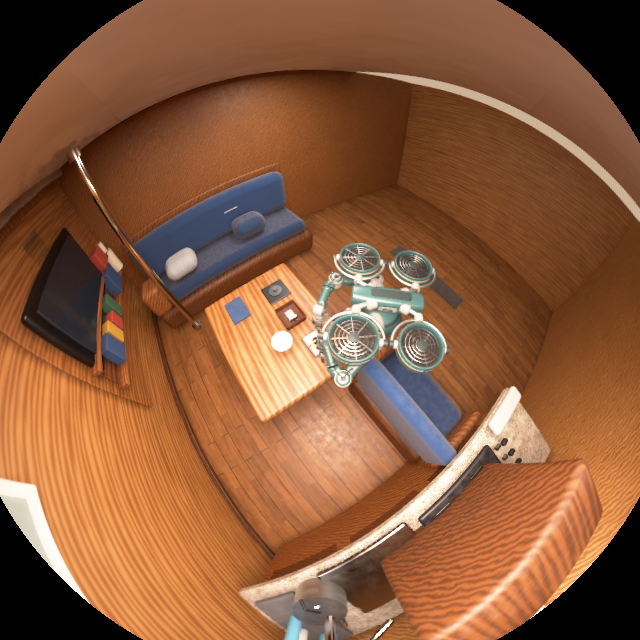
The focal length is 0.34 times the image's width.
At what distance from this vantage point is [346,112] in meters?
2.140

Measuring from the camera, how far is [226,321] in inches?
61.85

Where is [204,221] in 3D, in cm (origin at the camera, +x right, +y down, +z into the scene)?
(-129.9, -110.7, 207.3)

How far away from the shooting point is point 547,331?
6.987ft

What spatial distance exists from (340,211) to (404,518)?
12.825ft

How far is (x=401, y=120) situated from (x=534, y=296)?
3.881 m

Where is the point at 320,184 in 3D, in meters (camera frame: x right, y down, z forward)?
(0.008, -2.126, 3.011)

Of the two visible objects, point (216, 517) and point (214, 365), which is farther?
point (214, 365)

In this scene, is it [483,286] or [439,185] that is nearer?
[483,286]

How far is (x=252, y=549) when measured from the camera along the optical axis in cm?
106.8

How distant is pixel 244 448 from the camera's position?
1.726m

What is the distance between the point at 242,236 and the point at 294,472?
2.453 meters

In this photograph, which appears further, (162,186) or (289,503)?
(162,186)

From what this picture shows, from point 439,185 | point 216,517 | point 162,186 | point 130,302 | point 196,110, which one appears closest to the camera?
point 216,517

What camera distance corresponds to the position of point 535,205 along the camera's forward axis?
1.823 meters

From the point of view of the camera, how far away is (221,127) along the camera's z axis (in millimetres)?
1566

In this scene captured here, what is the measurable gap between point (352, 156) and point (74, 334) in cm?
401.5

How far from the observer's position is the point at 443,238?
3.074m

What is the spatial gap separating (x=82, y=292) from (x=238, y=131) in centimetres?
223.2

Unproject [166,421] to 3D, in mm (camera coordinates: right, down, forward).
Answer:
(-1381, 913, 1499)

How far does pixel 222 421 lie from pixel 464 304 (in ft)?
10.229

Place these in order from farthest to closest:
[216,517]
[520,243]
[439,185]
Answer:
[439,185]
[520,243]
[216,517]

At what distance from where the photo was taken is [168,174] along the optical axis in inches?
63.50
